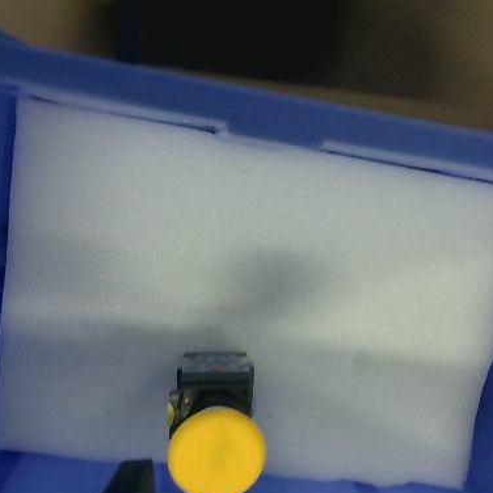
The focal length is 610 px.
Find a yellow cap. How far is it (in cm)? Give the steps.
Location: (216, 447)
Edge pixels: (172, 477), (260, 433)
Size in the image = √((260 - 172)² + (477 - 433)²) = 98 px
Real size ≈ 3.8 cm
Distance from the camera = focal length · real size / size in the image = 610 · 3.8 / 98 = 23.7 cm
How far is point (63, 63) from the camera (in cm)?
17.8
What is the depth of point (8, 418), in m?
0.30
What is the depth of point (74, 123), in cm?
28.1
